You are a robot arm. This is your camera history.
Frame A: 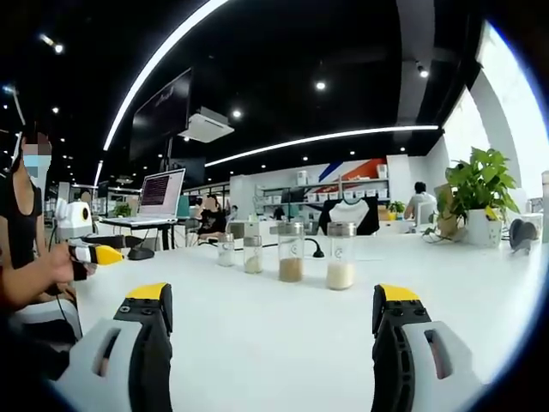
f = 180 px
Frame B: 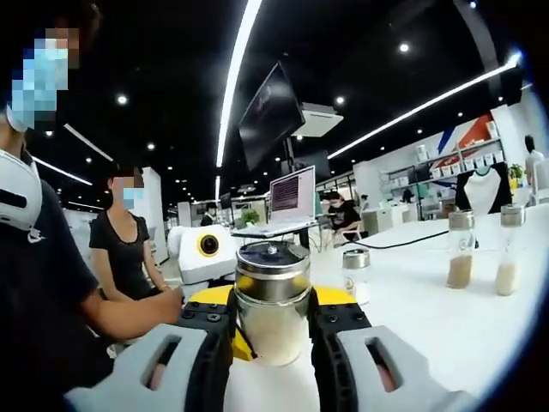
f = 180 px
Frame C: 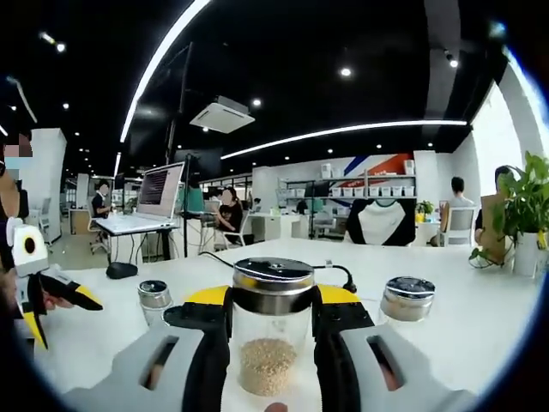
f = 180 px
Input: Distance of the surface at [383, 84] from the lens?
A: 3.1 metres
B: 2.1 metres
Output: B
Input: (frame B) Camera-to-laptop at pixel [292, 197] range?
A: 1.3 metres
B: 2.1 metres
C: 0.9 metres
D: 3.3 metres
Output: C
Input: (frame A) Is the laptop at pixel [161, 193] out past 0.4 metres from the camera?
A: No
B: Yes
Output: B
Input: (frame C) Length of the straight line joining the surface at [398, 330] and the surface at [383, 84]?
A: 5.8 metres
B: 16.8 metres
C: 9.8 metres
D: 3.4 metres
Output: D
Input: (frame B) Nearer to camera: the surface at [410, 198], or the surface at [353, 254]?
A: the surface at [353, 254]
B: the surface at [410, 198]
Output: A
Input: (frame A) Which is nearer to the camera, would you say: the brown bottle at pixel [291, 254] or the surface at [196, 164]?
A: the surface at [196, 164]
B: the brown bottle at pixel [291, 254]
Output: B
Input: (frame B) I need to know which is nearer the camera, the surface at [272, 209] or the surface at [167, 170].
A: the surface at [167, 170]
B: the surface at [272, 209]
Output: B
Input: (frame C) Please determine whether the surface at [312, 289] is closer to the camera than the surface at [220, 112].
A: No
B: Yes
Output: B
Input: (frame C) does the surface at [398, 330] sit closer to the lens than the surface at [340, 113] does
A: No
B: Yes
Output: B
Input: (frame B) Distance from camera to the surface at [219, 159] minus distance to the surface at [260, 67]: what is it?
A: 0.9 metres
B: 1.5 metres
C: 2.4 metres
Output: C
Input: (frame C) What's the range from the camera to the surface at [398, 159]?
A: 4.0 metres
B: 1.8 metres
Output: A
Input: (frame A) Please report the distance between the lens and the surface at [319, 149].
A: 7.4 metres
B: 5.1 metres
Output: B
